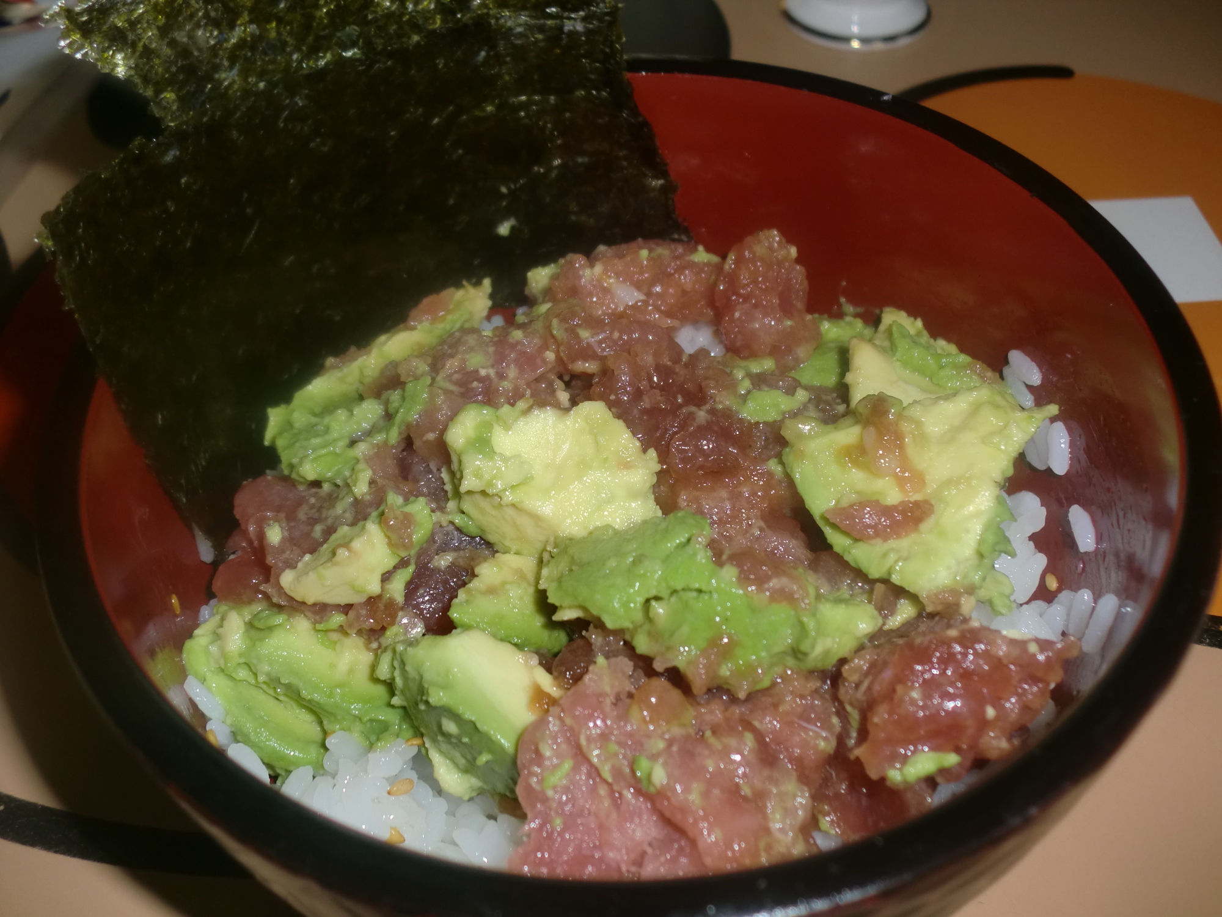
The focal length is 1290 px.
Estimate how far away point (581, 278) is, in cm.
19.3
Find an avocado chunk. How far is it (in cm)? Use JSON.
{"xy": [696, 605], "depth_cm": 14.4}
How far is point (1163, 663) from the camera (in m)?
0.13
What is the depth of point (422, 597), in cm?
16.5
